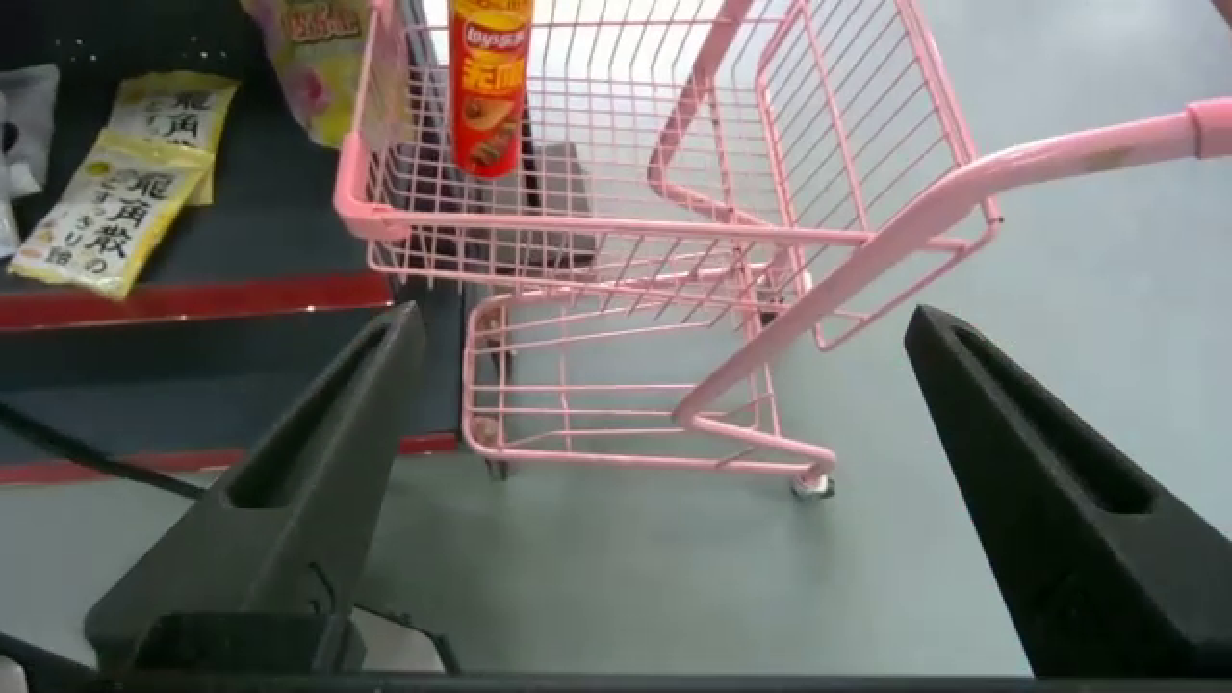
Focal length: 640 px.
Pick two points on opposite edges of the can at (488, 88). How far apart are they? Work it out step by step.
Actual size ≈ 6.0 cm
Edges: (451, 88), (524, 88)
Apparent size = 524 - 451 = 73 px
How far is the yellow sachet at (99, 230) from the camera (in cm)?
69.4
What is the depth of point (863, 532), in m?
1.087
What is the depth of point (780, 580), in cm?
105.4
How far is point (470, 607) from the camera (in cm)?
102.5
